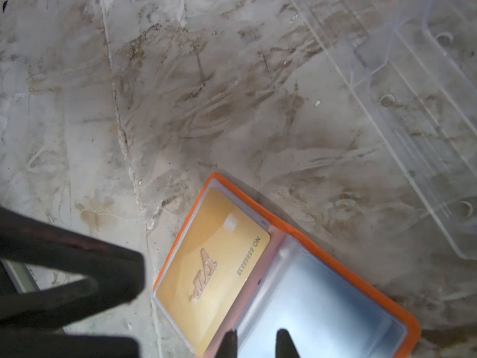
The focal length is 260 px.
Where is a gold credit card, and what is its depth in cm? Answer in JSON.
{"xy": [211, 271], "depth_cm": 16.6}
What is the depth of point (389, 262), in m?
0.134
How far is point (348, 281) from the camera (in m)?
0.135
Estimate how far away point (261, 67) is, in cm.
17.9
